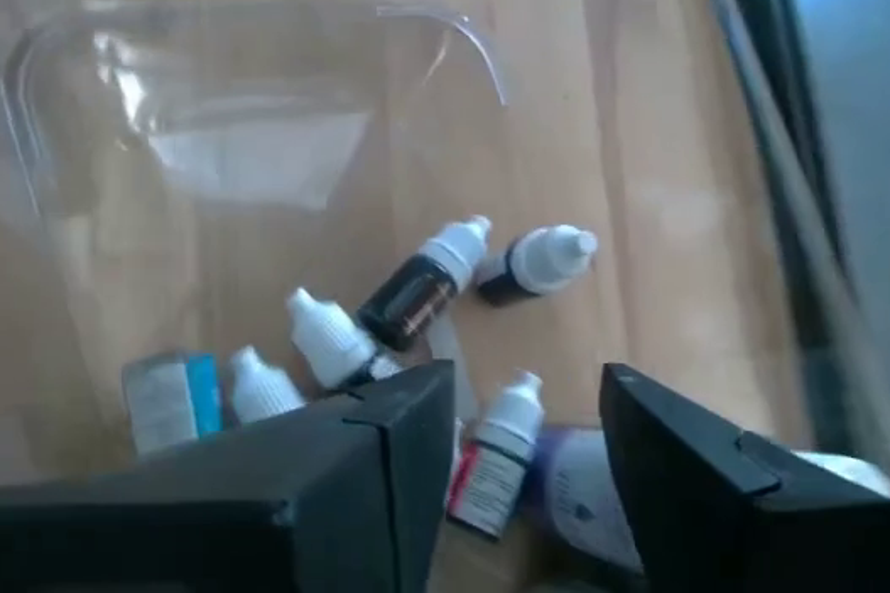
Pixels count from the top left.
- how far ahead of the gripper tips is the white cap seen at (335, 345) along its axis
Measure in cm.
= 2.5
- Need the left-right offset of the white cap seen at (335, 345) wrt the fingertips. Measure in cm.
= left 4.7
